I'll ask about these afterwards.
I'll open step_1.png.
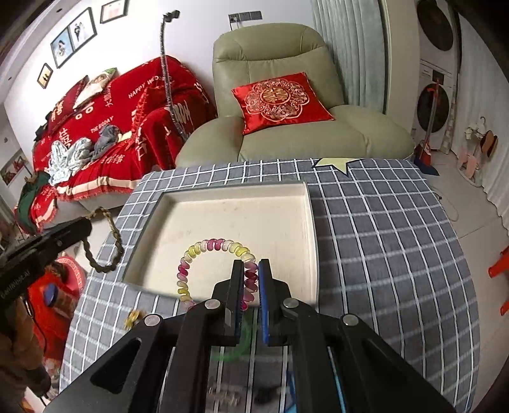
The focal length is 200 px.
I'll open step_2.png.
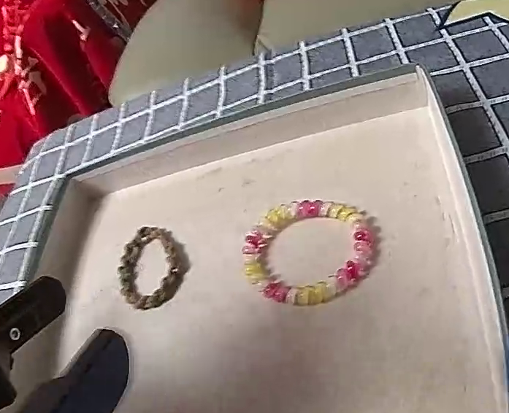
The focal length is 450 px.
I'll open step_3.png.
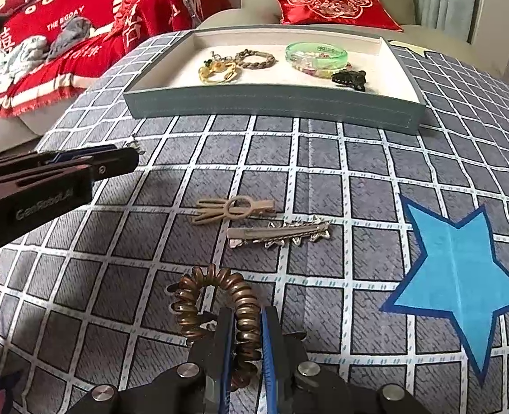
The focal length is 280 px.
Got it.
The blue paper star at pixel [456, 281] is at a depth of 140 millimetres.
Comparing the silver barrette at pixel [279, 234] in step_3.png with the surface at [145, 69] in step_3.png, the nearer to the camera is the silver barrette at pixel [279, 234] in step_3.png.
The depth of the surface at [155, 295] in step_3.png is 152 millimetres.
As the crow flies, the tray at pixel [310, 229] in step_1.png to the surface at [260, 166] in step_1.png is 218 millimetres.
